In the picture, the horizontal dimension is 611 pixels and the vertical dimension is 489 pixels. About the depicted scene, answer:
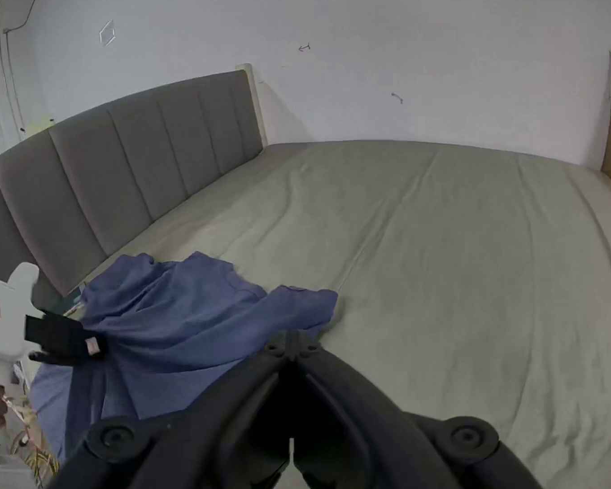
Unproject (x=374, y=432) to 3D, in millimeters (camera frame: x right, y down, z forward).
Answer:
(18, 46, 51)

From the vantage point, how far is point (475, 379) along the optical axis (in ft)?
0.685

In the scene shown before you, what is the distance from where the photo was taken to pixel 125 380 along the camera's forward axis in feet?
0.771

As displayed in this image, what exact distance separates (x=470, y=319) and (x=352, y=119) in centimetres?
85.3

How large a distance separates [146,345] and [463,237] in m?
0.506

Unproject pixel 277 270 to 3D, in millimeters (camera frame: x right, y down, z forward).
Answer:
(-44, 41, 397)

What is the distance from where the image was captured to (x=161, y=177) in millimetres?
626

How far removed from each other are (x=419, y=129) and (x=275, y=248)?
2.436 feet

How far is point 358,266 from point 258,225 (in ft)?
0.768

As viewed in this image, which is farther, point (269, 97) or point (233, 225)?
point (269, 97)

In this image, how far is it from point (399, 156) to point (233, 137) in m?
0.592

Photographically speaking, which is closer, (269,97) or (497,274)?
(497,274)

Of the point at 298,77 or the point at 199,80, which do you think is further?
the point at 298,77

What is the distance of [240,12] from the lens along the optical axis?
73.1 centimetres

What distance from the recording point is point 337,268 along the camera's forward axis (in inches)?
14.95

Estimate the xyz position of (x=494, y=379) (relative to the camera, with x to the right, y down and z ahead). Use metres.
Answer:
(0.203, 0.147, 0.201)

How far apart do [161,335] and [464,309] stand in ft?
1.263

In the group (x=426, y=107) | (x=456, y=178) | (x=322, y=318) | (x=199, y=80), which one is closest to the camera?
(x=322, y=318)

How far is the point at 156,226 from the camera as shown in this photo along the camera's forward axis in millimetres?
601

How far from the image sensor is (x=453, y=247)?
37.3cm

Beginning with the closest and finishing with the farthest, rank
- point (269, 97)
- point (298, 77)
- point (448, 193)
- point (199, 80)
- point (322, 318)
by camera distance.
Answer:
point (322, 318) → point (448, 193) → point (199, 80) → point (298, 77) → point (269, 97)

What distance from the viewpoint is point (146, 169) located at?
1.894 feet

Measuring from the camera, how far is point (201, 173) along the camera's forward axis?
0.761 metres
